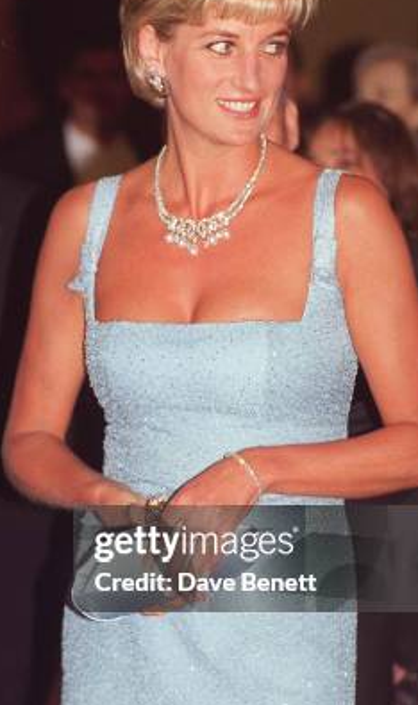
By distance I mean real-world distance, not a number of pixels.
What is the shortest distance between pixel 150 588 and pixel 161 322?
40cm

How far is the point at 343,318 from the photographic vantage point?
5099 mm

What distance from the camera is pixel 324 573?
5177mm

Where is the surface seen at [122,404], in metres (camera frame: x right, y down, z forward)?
(-0.12, 0.07, 5.27)

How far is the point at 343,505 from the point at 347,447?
0.98 ft

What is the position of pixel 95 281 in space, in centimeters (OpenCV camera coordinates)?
(-16, -10, 541)

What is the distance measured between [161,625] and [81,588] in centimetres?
13

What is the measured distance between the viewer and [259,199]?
17.4ft

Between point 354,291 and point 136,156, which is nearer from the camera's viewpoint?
point 354,291

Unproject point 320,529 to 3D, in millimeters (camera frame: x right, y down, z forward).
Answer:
(154, 244, 5182)

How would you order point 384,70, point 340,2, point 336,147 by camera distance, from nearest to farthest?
1. point 336,147
2. point 384,70
3. point 340,2

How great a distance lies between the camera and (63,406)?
5.51 metres

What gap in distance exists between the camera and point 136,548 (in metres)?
4.93

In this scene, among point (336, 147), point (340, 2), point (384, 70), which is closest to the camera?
point (336, 147)

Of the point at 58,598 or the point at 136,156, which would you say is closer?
the point at 58,598

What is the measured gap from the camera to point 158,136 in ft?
35.4

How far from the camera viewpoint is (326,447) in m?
4.98

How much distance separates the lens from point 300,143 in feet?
25.0

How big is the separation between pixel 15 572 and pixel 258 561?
2.81 m

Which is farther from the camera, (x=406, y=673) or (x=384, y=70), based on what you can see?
(x=384, y=70)

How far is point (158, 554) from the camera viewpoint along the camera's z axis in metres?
4.87

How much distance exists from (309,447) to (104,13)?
13636 millimetres

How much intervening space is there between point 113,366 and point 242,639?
1.39 feet
